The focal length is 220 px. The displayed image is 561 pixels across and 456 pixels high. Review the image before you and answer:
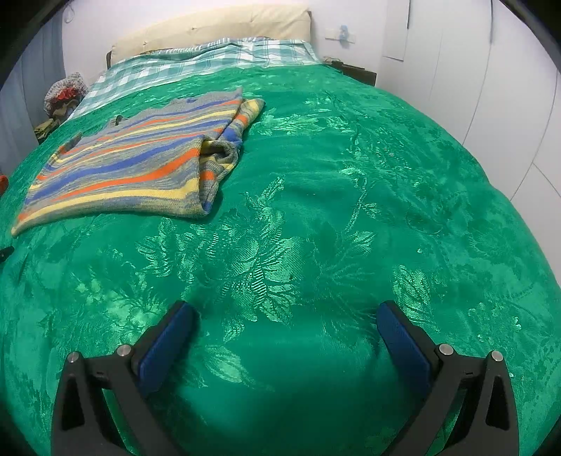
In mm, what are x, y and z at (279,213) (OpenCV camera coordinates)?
(-4, -18, 135)

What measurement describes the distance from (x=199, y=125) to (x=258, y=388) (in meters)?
0.256

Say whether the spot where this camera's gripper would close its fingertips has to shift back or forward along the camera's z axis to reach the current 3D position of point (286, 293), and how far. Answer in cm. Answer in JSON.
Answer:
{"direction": "back", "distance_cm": 2.6}

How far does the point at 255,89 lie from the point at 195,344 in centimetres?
41.4

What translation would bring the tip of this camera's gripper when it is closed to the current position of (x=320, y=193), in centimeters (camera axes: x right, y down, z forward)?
(2.4, -7.0, 1.9)

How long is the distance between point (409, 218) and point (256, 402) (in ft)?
0.471

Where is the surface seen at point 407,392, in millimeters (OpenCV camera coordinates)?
(56, 68, 69)

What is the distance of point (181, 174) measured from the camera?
0.145 m

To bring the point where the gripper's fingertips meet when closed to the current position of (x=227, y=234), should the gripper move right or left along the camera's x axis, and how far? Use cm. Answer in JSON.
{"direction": "left", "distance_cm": 3.5}

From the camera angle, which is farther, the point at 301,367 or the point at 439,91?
the point at 439,91

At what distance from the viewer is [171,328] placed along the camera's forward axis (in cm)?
7.4

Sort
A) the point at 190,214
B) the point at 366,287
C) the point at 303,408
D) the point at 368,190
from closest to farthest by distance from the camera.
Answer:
the point at 303,408, the point at 366,287, the point at 190,214, the point at 368,190

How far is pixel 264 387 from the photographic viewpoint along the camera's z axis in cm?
7.6

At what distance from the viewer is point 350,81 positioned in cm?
43.0

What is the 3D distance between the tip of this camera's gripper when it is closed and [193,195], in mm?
90

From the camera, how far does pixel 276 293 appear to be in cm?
10.3

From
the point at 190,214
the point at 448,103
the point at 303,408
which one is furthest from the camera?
the point at 448,103

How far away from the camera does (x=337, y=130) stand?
20.9 cm

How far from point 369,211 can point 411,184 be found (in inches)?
2.32

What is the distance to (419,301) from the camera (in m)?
0.098

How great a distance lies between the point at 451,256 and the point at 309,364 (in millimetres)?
113

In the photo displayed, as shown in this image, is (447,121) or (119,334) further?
(447,121)

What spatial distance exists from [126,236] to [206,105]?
0.794ft

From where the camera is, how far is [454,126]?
30.00 inches

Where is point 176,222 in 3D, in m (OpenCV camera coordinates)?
(-0.071, -0.012, 0.130)

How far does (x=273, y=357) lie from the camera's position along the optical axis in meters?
0.085

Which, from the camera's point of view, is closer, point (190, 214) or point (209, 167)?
point (190, 214)
